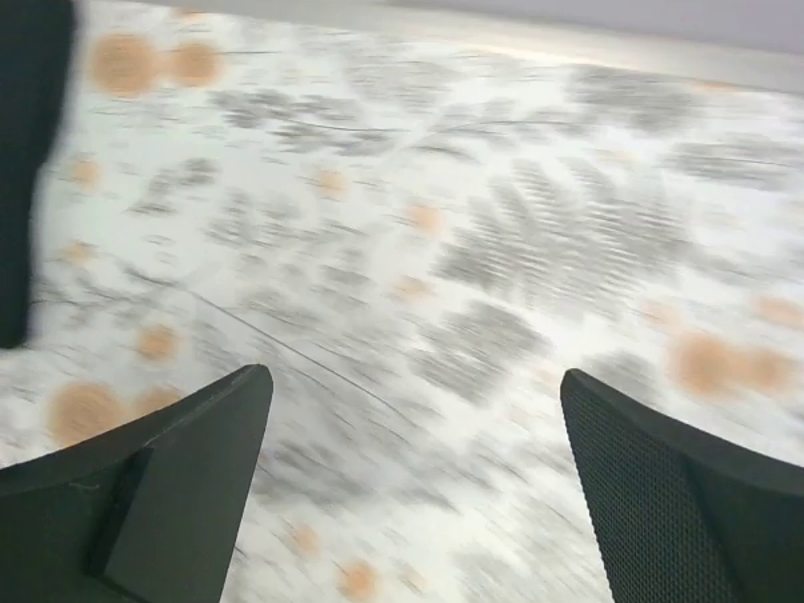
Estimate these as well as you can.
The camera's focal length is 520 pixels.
Input: Can you tell me the distance from the gripper's fingers to the black cloth at pixel 36,19 in inches? Roughly is fine. Reply in plain English.
Output: 13 inches away.
